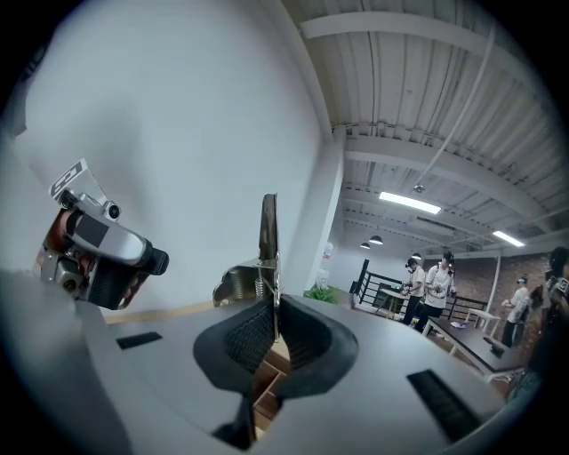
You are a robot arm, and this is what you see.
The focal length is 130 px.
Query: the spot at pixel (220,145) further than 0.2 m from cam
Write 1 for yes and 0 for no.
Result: 1
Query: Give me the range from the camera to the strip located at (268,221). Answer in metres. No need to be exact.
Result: The z-distance from the camera to the strip located at (268,221) is 0.12 m.
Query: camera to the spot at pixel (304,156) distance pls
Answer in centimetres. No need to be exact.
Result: The camera sees the spot at pixel (304,156) at a depth of 122 cm.
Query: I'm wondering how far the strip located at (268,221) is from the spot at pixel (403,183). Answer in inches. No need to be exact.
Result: The actual distance between the spot at pixel (403,183) and the strip located at (268,221) is close to 137 in.
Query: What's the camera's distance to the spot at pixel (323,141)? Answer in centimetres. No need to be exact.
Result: In camera coordinates, the spot at pixel (323,141) has a depth of 157 cm.
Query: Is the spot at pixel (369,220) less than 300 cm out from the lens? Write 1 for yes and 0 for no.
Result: 0
